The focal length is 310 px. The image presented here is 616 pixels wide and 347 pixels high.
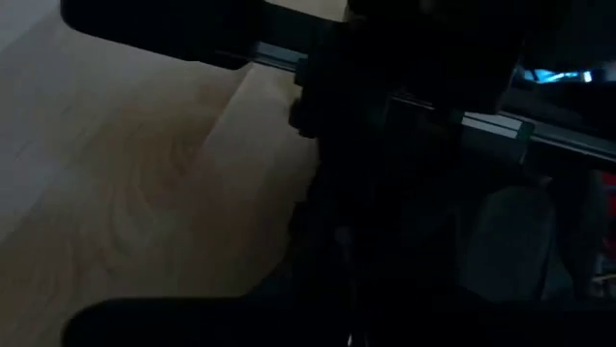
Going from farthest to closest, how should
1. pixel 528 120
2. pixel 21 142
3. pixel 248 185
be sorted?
pixel 248 185 → pixel 21 142 → pixel 528 120

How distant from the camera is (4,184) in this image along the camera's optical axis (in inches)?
4.77

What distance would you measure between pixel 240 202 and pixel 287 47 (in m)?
0.110

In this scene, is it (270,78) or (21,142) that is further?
(270,78)

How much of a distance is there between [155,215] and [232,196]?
4.3 centimetres

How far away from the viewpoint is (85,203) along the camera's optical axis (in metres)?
0.136

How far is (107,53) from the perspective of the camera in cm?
15.0

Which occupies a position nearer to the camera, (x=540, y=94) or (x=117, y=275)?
(x=540, y=94)

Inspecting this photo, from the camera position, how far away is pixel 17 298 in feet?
0.391

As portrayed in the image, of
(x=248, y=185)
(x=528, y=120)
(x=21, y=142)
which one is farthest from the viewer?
(x=248, y=185)

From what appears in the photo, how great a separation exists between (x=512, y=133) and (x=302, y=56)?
0.069 m

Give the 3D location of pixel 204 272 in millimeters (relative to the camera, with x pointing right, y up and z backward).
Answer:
(-54, -52, -165)

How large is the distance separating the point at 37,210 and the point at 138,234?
3.9 centimetres

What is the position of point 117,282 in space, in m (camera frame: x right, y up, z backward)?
(-0.085, -0.049, -0.140)

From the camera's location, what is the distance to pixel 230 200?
0.180 metres

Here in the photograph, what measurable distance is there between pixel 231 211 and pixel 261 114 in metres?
0.065

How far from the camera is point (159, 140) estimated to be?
0.160m

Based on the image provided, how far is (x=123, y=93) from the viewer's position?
0.152 metres

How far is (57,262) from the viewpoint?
5.03 inches

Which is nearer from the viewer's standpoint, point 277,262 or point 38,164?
point 38,164

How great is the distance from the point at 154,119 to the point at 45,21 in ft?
0.190

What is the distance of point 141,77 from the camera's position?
6.24 inches

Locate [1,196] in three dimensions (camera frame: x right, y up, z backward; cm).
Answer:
(-11.8, -0.9, -12.0)
